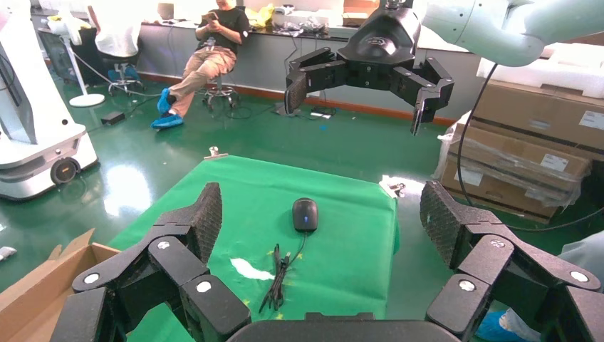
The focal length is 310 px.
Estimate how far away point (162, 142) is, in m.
2.83
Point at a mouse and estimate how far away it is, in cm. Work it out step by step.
Pixel: (305, 214)
Edges: (305, 198), (305, 232)
Size in the image = 232 - 198 = 34 px
Actual size: about 7.9 cm
Depth = focal length * actual size / size in the image = 310 * 7.9 / 34 = 72.0 cm
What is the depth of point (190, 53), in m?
3.78
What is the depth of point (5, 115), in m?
1.99
